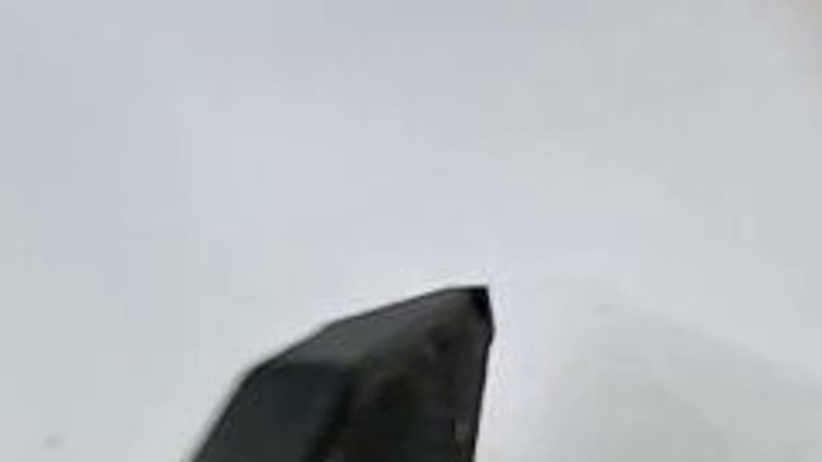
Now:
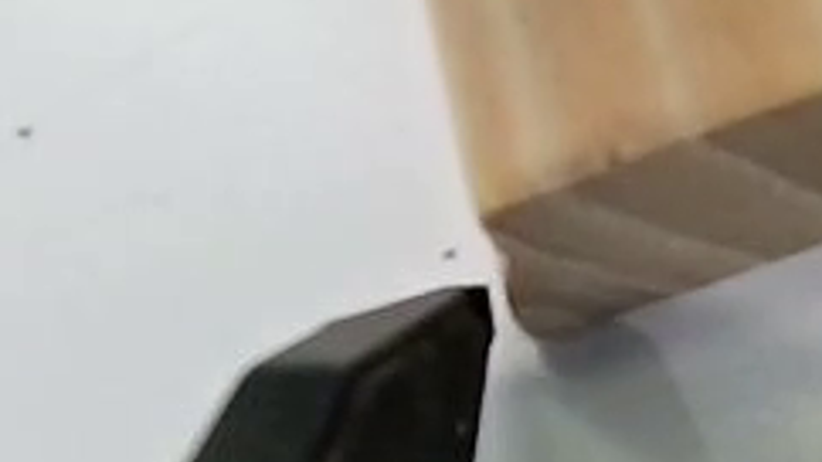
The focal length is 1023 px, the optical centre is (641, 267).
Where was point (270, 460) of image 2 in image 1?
on the gripper
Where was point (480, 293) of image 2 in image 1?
on the gripper
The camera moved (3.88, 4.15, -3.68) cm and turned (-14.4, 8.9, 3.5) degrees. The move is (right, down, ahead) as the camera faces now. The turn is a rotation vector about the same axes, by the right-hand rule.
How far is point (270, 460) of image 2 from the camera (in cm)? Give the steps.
Match in image 1: it moves with the camera, so can't triangulate
Estimated depth ≈ 6.5 cm
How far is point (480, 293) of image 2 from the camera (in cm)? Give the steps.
Match in image 1: it moves with the camera, so can't triangulate
Estimated depth ≈ 9.9 cm
